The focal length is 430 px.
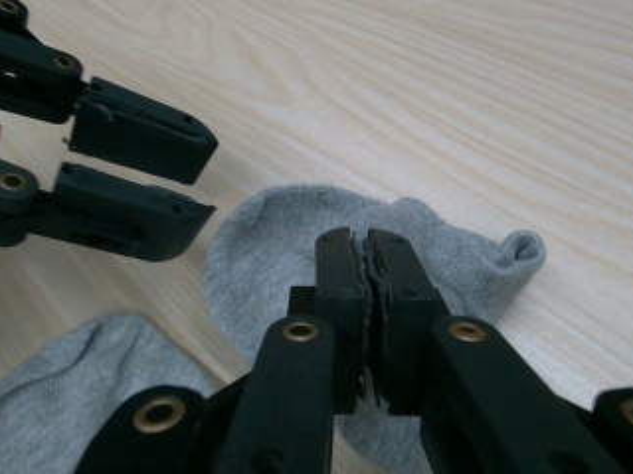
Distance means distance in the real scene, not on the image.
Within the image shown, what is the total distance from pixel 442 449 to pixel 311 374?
0.086ft

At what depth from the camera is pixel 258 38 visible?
0.23 meters

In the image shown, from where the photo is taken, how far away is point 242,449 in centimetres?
4.8

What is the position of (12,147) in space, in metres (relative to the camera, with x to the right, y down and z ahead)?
(-0.148, -0.044, 0.210)

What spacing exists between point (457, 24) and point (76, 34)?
21.6 centimetres

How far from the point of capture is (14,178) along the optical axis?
9.6cm

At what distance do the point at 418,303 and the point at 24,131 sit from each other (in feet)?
0.74

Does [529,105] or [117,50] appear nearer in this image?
[529,105]

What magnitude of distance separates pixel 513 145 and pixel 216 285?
0.13 meters

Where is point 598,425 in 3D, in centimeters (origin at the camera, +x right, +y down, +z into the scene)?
(3.7, 2.5, 5.6)

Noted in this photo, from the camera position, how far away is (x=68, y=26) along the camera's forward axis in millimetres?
256

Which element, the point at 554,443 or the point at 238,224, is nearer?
the point at 554,443

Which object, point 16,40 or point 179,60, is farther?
point 179,60

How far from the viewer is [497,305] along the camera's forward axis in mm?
131

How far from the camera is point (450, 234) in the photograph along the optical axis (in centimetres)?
13.4

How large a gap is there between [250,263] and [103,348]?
0.07 meters

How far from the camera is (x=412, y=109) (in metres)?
0.19

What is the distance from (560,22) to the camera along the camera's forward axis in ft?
0.69

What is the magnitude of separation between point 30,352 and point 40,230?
0.07 m

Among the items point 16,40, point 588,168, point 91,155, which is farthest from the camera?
point 588,168

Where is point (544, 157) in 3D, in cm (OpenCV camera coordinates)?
(9.3, -3.3, 17.2)

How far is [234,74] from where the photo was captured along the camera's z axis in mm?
218

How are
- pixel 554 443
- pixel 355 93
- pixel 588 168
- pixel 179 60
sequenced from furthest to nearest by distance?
pixel 179 60, pixel 355 93, pixel 588 168, pixel 554 443
